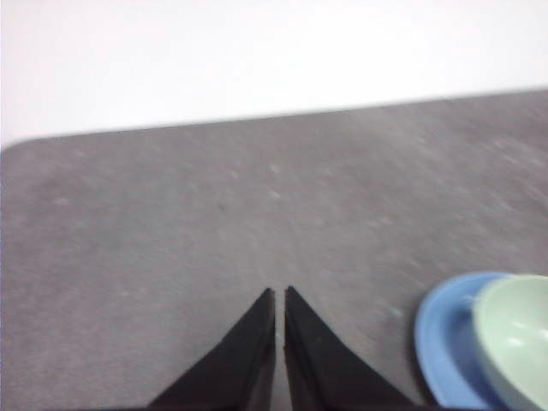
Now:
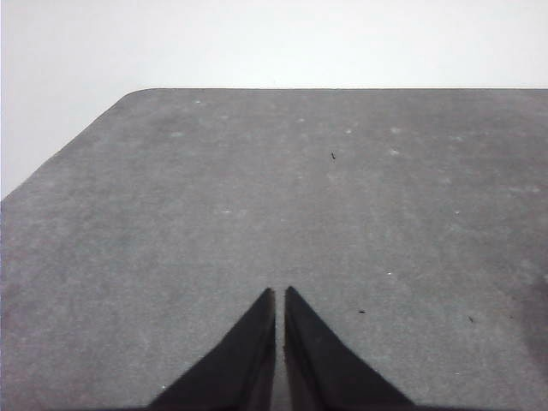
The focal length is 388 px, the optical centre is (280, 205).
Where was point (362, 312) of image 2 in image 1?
hidden
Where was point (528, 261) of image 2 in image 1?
[381, 297]
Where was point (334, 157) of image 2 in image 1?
[223, 210]
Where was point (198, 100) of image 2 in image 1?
[79, 151]
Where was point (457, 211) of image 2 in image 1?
[328, 255]
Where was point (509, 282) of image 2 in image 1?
[366, 321]
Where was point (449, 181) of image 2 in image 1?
[322, 222]
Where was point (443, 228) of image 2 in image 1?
[317, 275]
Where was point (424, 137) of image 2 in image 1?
[300, 174]
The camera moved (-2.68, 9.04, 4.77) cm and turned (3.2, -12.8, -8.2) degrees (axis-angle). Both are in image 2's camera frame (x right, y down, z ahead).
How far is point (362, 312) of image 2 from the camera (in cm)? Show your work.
Same point in image 1: hidden, so can't triangulate
Estimated depth ≈ 27.1 cm
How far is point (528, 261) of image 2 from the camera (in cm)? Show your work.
Same point in image 1: (381, 297)
Lens distortion: small
Corrected for the turn = (381, 297) rotated by (-3.2, 12.8, 8.2) degrees = (465, 351)
Disparity in y = 351 - 261 = 90 px
Pixels from centre = 351 - 205 = 146 px
Depth = (focal length · move down - pixels from centre · move ahead) / disparity = (388 · 9.04 - 146 · 4.77) / 90 = (3507.52 - 696.42) / 90 = 2811.1 / 90 = 31.2 cm
